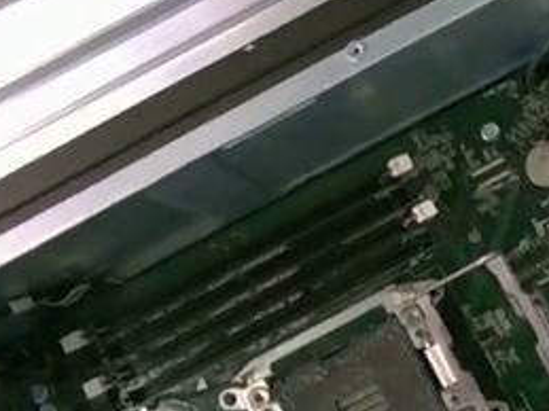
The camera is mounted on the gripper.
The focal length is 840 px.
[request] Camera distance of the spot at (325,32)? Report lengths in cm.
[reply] 20.2 centimeters.
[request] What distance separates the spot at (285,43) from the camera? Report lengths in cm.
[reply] 20.3 centimeters.
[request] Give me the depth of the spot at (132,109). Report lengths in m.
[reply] 0.208 meters.
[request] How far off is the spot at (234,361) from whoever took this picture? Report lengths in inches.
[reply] 13.8 inches.
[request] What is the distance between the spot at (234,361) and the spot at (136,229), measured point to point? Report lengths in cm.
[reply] 7.8 centimeters.
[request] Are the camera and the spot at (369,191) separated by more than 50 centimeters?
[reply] Nope.
